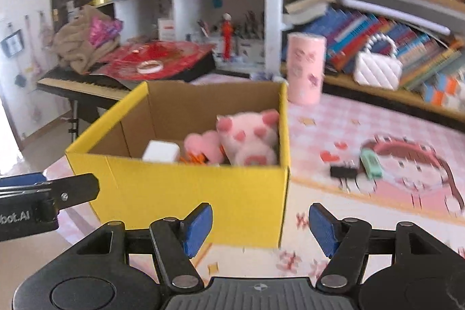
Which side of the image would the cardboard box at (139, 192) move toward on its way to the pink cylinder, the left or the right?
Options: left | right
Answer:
right
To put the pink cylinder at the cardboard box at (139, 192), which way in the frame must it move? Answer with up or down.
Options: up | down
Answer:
down
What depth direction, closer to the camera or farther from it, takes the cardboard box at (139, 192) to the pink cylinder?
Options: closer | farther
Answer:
farther
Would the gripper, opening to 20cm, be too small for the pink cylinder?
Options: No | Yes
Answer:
No
